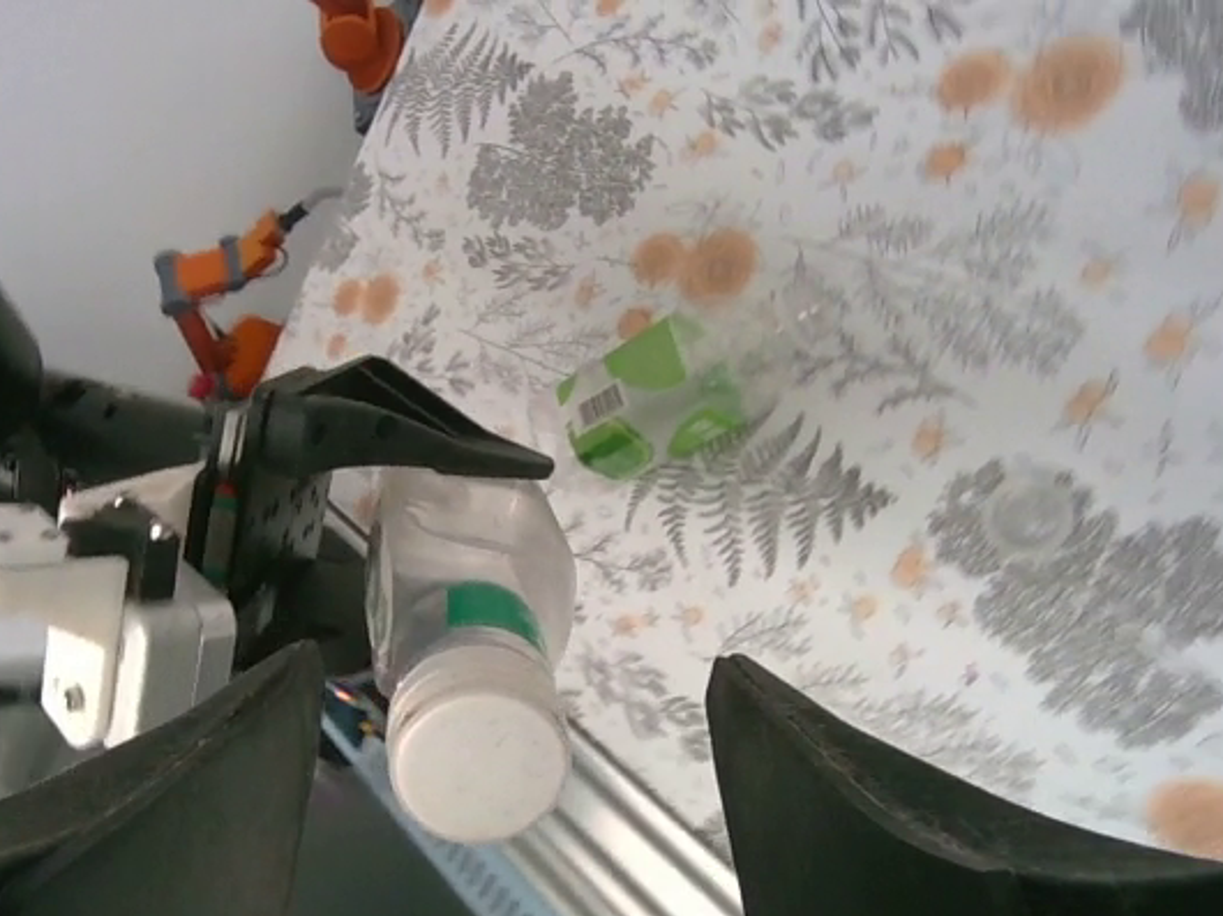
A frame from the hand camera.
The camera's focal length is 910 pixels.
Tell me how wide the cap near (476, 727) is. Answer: About 3.8 centimetres.
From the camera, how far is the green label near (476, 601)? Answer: About 23.0 centimetres.
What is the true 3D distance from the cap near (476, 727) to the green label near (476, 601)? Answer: About 4.7 centimetres.
